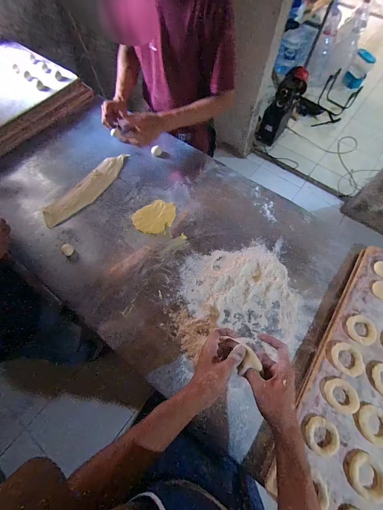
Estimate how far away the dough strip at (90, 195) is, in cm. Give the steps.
Edge pixels: (45, 224), (128, 156)
Physical size ≈ 32.5 cm
Size in pixels = sqrt((128 - 45)^2 + (224 - 156)^2) = 107 px
Focal length ≈ 220 px
Distance = focal length * physical size / size in pixels = 220 * 32.5 / 107 = 66.8 cm
